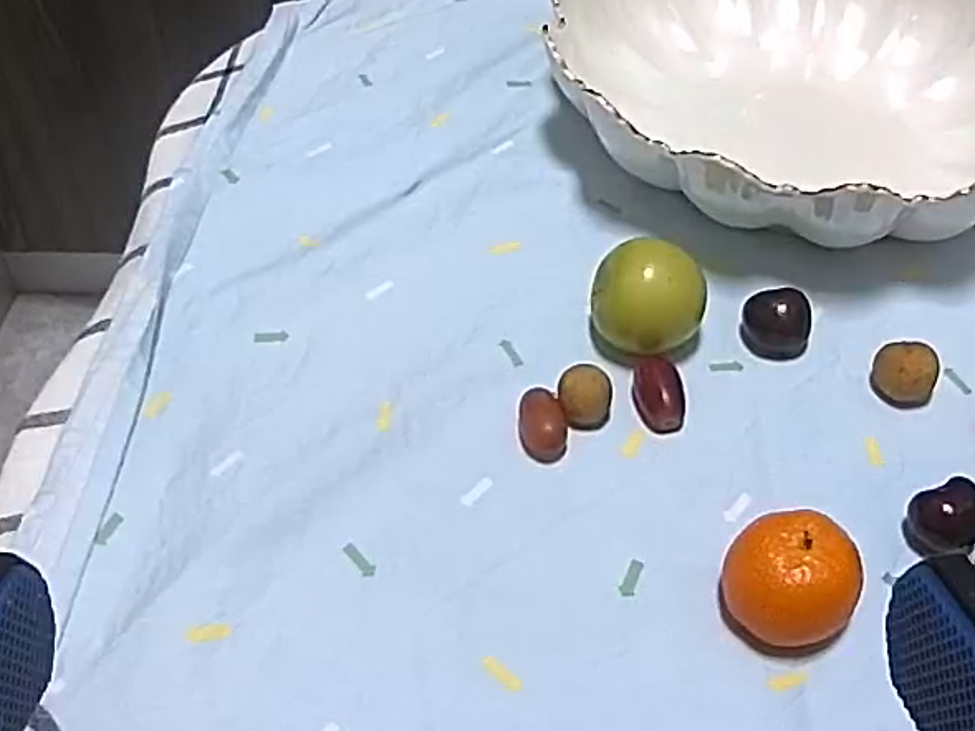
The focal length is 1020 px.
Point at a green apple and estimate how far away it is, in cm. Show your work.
Location: (651, 293)
Endpoints: (648, 237), (648, 354)
Size in pixels = 354 - 237 = 117 px
Physical size ≈ 4.8 cm
Distance = focal length * physical size / size in pixels = 1020 * 4.8 / 117 = 41.8 cm
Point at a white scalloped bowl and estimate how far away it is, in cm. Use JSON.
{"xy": [835, 93], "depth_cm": 56.8}
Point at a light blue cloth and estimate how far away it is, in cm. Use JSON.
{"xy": [421, 705], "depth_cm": 30.8}
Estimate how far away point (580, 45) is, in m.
0.528
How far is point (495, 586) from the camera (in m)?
0.342
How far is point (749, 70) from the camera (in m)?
0.585
